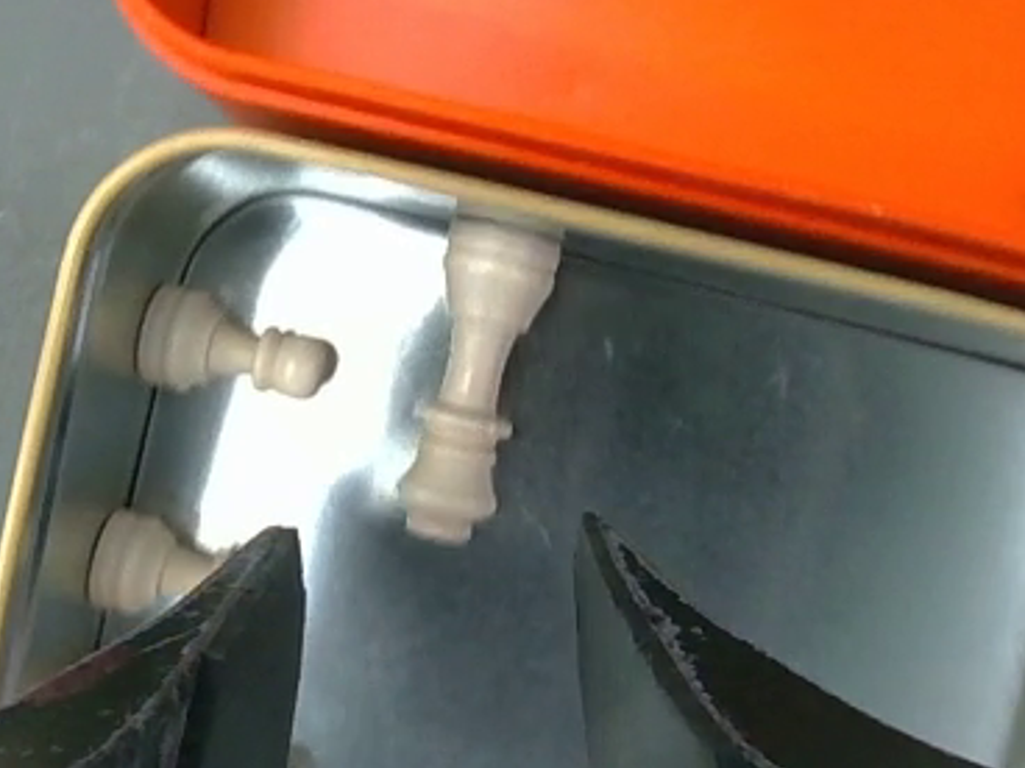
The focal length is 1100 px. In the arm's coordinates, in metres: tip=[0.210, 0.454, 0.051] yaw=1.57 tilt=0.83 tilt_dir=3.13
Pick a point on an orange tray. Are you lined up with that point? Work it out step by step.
Orange tray: pixel (848, 34)
Where the gripper would land if lowered vertically: (440, 529)
Gap right in the picture ≈ 0.066 m
Gap up in the picture ≈ 0.080 m
Picture right, in the arm's axes = (cos(yaw), sin(yaw)) = (cos(1.57), sin(1.57)) = (0.001, 1.000)
Picture up, in the arm's axes = (-sin(yaw), cos(yaw)) = (-1.000, 0.001)
Move = gap right × picture right + gap up × picture up = 0.066 × (0.001, 1.000) + 0.080 × (-1.000, 0.001) = (-0.080, 0.066) m
Target = tip + move = (0.210, 0.454) + (-0.080, 0.066) = (0.130, 0.520) m
Length of the move = √((-0.080)² + 0.066²) = 0.104 m
Lined up (within 0.02 m)? 0.104 ≥ 0.02, so no
